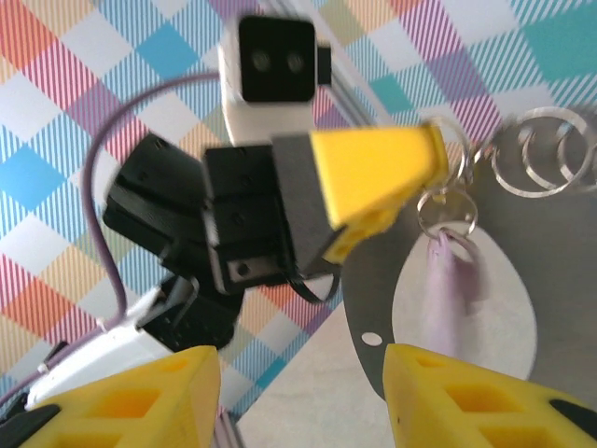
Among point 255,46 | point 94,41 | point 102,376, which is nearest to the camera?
point 255,46

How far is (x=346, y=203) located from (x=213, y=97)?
71.2 cm

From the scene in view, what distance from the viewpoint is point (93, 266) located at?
0.72 meters

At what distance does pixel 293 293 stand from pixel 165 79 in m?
0.55

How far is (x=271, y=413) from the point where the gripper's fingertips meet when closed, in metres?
0.76

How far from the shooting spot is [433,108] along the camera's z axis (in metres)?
0.69

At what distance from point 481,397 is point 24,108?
800 millimetres

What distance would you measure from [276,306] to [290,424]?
259 millimetres

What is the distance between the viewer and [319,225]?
0.13 m

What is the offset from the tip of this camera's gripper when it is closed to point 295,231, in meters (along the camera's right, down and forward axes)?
(-0.001, -0.033, 0.054)

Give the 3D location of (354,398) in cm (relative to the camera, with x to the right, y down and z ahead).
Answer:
(10.7, 31.0, 65.5)

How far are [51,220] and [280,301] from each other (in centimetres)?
50.5

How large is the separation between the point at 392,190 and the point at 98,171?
28.24 inches

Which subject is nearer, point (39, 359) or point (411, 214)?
point (411, 214)

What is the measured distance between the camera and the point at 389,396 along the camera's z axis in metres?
0.09

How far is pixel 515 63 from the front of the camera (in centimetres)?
50.6

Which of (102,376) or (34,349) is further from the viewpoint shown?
(34,349)

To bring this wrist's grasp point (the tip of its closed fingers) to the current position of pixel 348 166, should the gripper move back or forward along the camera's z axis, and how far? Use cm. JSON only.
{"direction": "forward", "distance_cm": 2.6}

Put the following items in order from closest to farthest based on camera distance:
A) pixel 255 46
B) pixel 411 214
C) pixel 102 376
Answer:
pixel 411 214 < pixel 255 46 < pixel 102 376

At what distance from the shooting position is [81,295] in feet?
2.36

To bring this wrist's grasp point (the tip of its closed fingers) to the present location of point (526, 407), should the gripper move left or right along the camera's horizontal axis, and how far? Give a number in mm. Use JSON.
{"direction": "right", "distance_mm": 38}

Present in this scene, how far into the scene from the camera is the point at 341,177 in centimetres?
11.9

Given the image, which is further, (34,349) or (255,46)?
(34,349)

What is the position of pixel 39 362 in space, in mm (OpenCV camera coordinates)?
(-498, 268, 710)

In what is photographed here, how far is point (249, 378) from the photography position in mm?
885

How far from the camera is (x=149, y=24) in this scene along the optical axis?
2.269 ft

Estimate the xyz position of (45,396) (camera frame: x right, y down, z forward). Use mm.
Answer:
(-229, 157, 334)
